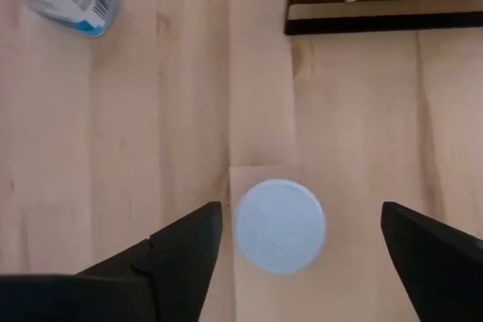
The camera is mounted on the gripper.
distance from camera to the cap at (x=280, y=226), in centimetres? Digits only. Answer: 12
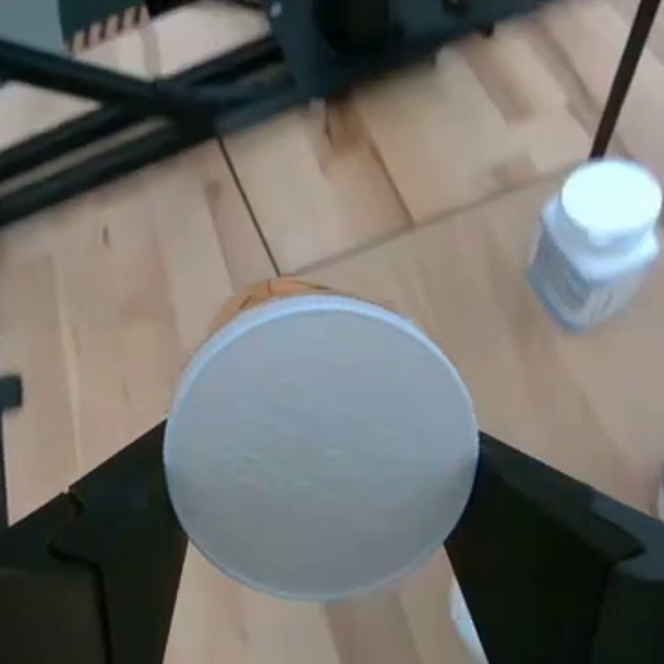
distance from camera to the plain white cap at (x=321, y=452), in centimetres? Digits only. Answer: 8
